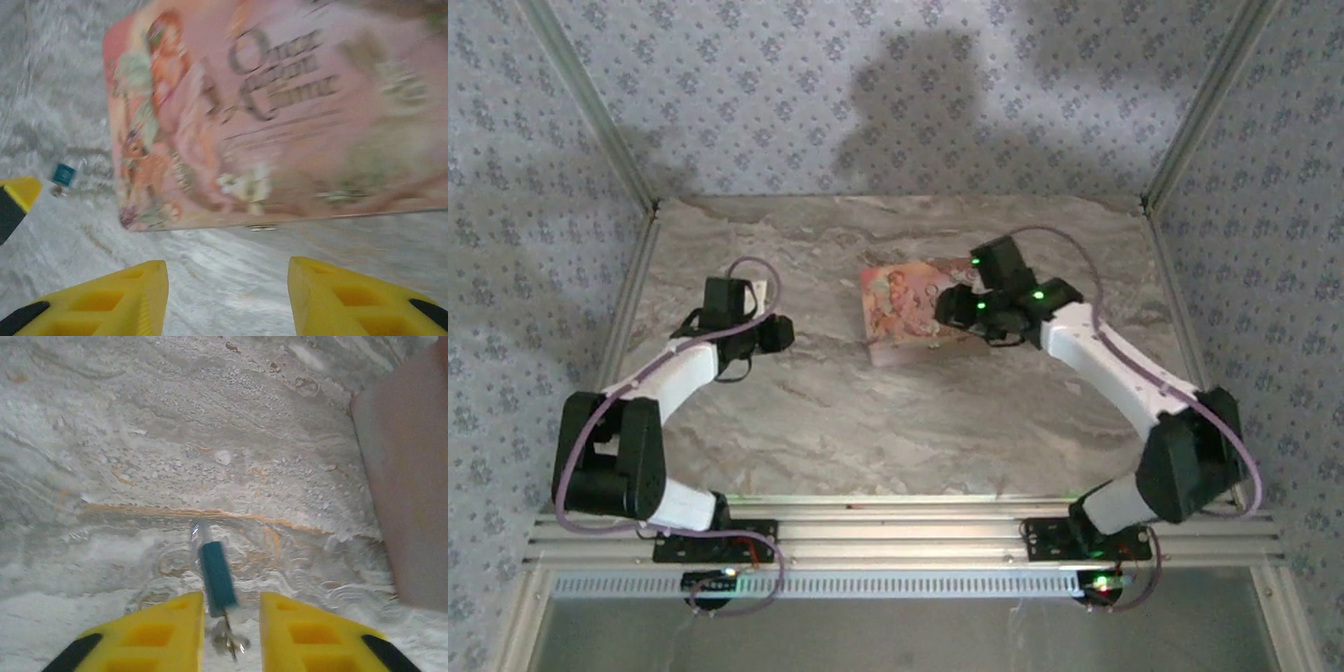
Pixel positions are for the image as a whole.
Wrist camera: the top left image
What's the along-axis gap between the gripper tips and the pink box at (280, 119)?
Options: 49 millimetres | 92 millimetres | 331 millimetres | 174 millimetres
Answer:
92 millimetres
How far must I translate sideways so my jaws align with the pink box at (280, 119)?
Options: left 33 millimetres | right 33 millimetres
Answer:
right 33 millimetres
